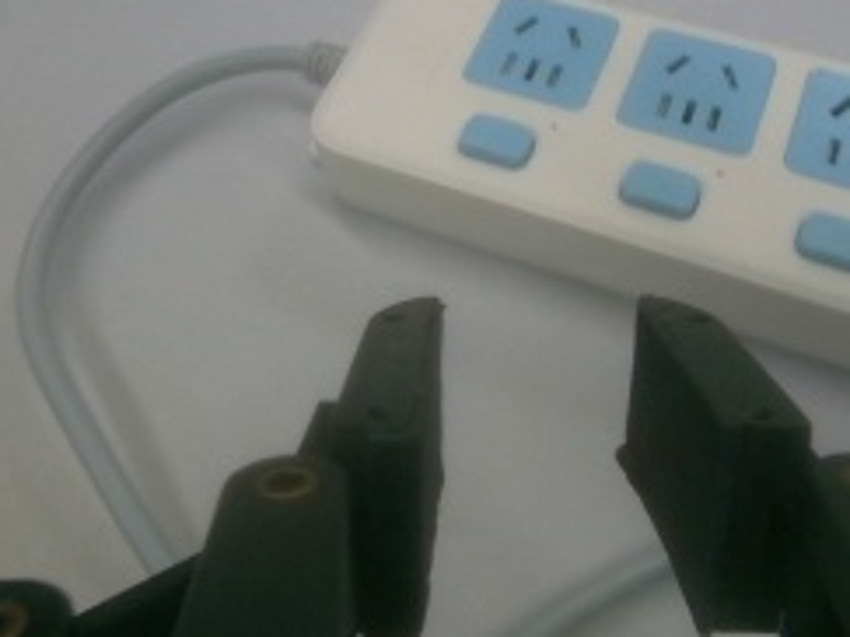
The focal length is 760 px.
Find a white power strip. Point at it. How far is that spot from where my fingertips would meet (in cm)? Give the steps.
Where the fingertips would meet: at (530, 352), depth ≈ 11.2 cm
White power strip: at (746, 176), depth ≈ 18.3 cm
Ahead = object depth − fingertip depth = 18.3 − 11.2 = 7.1 cm
Right of the fingertips ≈ 5.8 cm
Down from the fingertips ≈ -3.8 cm
Total distance = √(ahead² + right² + down²) = √(7.1² + 5.8² + (-3.8)²) = 9.9 cm
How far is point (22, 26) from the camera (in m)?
0.261
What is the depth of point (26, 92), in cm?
24.8
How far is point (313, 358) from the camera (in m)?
0.201
